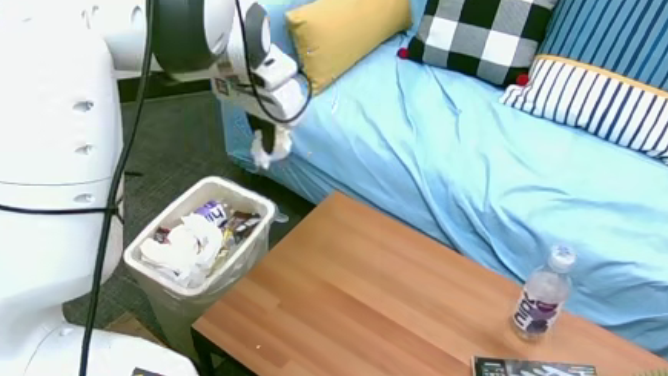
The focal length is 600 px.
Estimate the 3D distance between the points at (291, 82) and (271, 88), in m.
0.037
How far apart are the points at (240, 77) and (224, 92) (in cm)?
11.4
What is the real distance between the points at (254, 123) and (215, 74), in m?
0.213
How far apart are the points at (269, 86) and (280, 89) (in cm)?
2.2
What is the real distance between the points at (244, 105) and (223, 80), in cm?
6.0
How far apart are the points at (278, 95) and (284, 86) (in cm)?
2.0
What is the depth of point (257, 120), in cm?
106.8
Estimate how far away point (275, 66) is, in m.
0.951
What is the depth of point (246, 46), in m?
0.838
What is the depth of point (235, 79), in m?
0.977
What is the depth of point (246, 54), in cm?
84.5
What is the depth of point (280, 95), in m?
0.959
